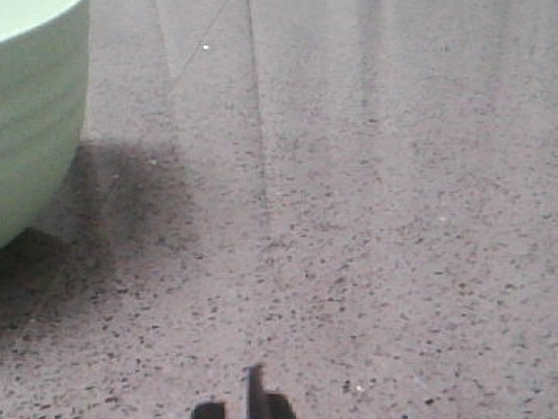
Q: What's the camera depth reading for the spot at (265, 349), in cm? Just the number.
A: 24.5
Q: Find the distance between the spot at (453, 174) and the spot at (524, 272). [cm] Just the number.
A: 8.2
Q: If I'm looking through this camera, how far away is the spot at (453, 174), in cm? Just the number.
A: 35.0
Q: What's the depth of the spot at (105, 206) in this frame, in cm? Just the number.
A: 34.2
Q: Give me the depth of the spot at (378, 320). [cm] Just the number.
A: 25.5
